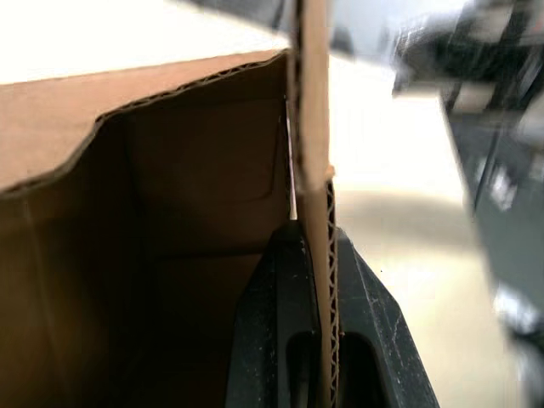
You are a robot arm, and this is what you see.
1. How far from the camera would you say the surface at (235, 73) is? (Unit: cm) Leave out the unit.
6.5
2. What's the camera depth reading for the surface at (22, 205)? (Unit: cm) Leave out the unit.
9.9
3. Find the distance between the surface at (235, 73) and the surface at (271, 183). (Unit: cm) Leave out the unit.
6.0
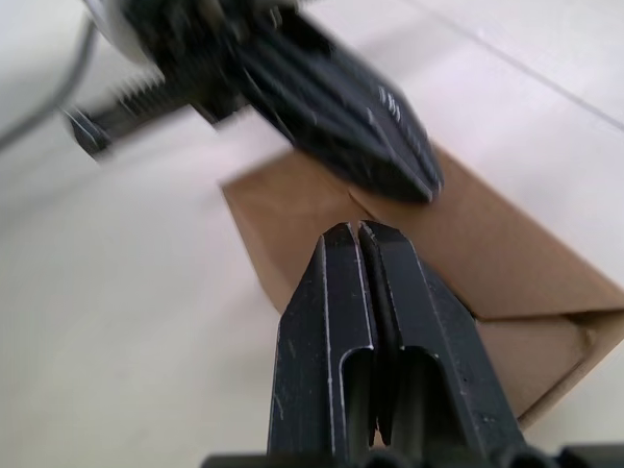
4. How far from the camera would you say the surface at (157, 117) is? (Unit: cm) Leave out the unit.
12.4
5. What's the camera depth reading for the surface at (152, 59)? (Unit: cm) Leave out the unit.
12.8
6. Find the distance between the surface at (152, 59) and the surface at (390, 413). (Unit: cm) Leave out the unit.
12.2
